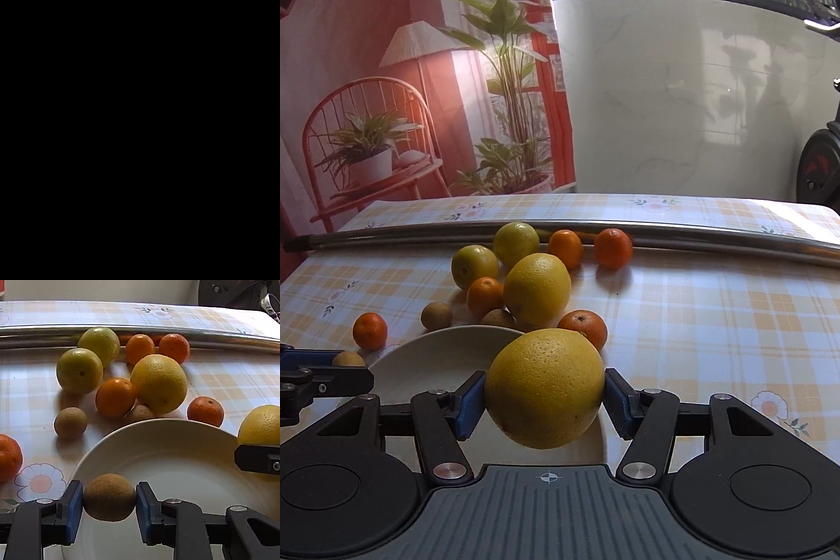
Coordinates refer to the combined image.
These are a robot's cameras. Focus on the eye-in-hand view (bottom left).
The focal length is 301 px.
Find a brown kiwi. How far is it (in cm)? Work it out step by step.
Position in the image: (109, 497)
Endpoints: (109, 473), (109, 521)
Apparent size = 521 − 473 = 48 px
Physical size ≈ 2.4 cm
Distance from the camera = focal length × physical size ÷ apparent size = 301 × 2.4 ÷ 48 = 15.0 cm
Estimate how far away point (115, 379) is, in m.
0.274
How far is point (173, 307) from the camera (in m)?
0.526
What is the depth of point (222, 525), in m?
0.092
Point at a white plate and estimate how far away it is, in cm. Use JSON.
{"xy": [177, 463], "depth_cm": 25.4}
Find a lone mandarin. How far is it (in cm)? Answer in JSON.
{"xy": [0, 457], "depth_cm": 20.4}
